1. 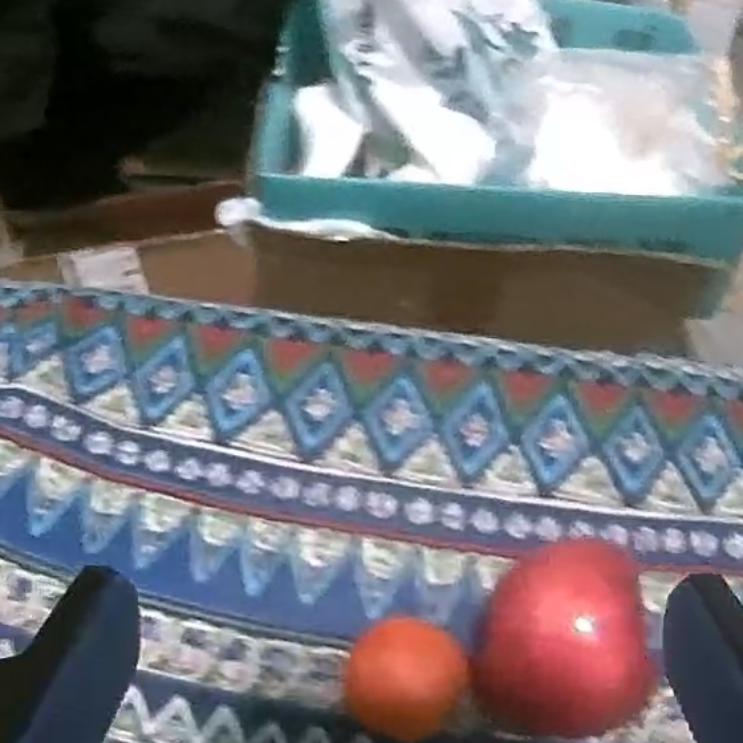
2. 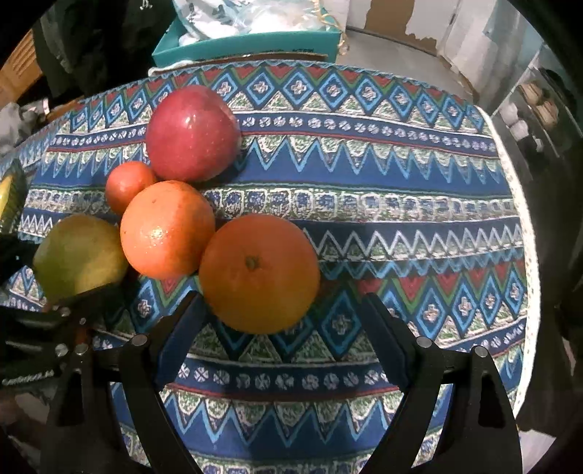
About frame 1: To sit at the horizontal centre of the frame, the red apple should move left.
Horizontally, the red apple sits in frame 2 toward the left.
